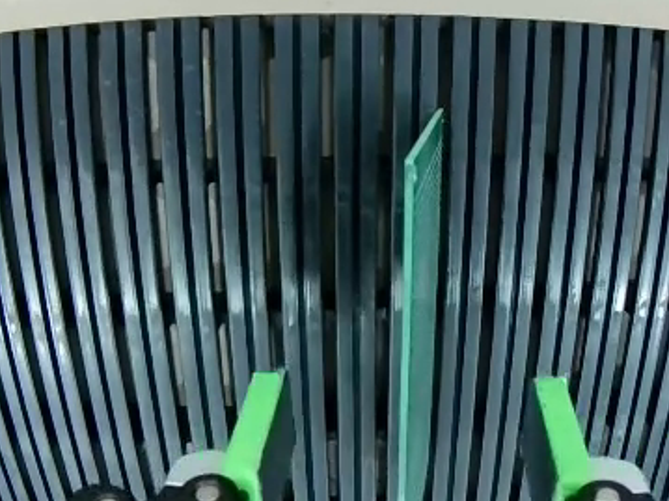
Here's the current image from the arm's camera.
pixel 43,377 depth value	199 mm
depth to the ribbed black rack at 27,284	189 mm
viewer distance to pixel 69,310	196 mm
